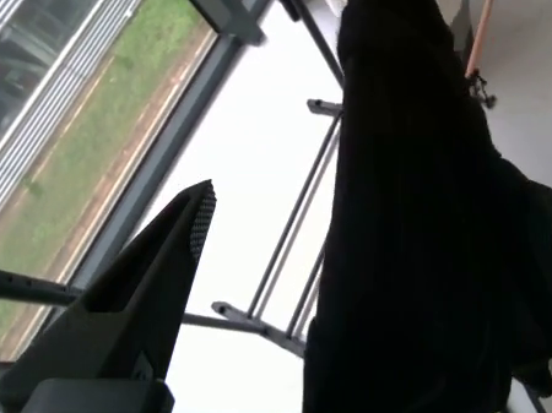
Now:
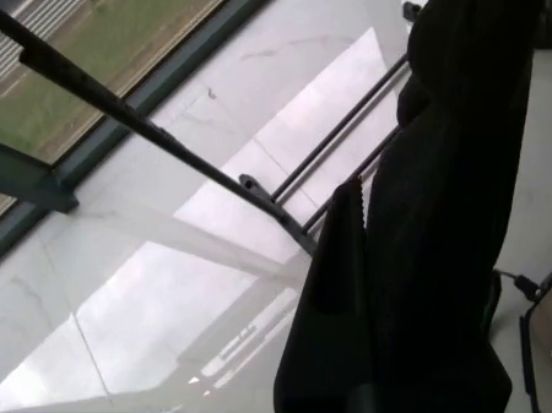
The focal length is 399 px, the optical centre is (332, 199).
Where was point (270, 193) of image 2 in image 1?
[245, 310]
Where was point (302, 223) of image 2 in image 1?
[284, 328]
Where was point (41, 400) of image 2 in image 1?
out of view
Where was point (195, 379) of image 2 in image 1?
out of view
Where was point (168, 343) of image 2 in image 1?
out of view
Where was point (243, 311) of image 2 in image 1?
out of view
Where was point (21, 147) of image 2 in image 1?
out of view
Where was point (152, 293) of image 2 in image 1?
out of view
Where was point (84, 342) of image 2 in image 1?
out of view
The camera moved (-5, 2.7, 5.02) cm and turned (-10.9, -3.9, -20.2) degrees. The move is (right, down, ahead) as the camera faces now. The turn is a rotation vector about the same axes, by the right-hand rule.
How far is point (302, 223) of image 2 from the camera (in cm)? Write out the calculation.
Same point in image 1: (284, 328)
Lens distortion: small
With the camera's turn undone = (284, 328) rotated by (10.9, 3.9, 20.2) degrees = (285, 230)
Parallax in x = 285 − 302 = -17 px
Pixels from centre = 285 − 332 = -47 px
Depth = (focal length × move right − pixels from centre × move ahead) / parallax = (399 × (-5) − (-47) × 5.02) / (-17) = (-1995 − (-235.94)) / (-17) = -1759.06 / (-17) = 103.5 cm
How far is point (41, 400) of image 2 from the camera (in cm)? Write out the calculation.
Same point in image 1: out of view, so can't triangulate
Depth ≈ 107.3 cm
